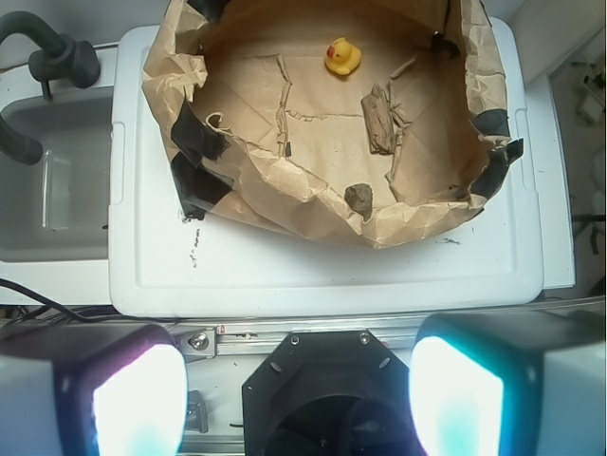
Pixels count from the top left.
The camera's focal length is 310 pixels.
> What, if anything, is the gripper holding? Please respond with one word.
Nothing
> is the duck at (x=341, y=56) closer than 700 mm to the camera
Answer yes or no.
yes
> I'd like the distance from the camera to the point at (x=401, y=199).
Close to 287 mm.
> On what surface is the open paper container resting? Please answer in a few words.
A white plastic lid or board
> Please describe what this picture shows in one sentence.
The picture shows an overhead view of an open brown paper bag with black tape on its edges, containing a yellow rubber duck and some brown objects, resting on a white surface beside a grey sink, with two brightly lit gripper fingers at the bottom.
